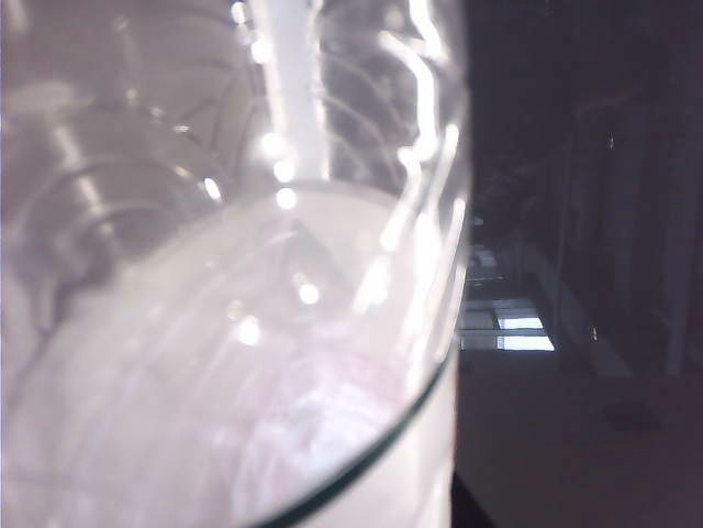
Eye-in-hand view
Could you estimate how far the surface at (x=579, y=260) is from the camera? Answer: 495mm
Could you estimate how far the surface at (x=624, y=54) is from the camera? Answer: 438mm
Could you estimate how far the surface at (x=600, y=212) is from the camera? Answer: 478mm
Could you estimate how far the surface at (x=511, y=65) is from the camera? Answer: 460mm
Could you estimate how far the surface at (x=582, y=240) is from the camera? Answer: 488mm
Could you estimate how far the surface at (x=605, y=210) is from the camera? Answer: 477mm
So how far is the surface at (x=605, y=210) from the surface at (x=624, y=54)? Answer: 138mm
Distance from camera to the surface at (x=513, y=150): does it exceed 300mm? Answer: yes
